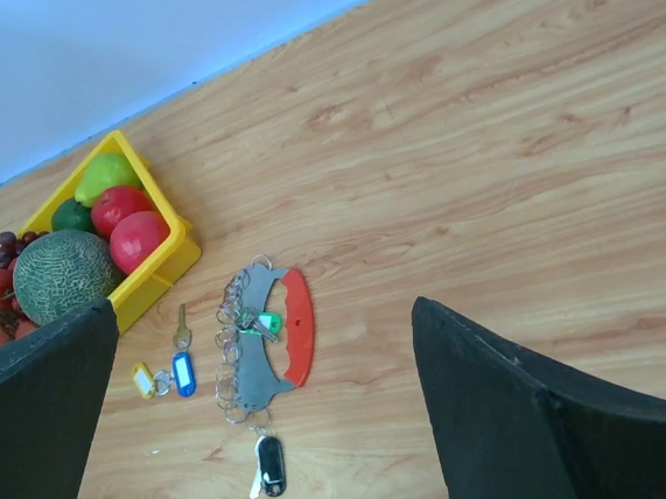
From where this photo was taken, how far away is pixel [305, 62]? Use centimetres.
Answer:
about 62.6 cm
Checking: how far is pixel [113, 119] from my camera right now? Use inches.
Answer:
about 30.3 in
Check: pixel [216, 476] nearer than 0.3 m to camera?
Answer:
no
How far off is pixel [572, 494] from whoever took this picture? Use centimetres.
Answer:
about 7.5 cm
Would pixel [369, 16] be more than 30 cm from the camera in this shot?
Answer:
yes
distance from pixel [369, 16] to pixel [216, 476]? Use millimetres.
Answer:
about 536 mm
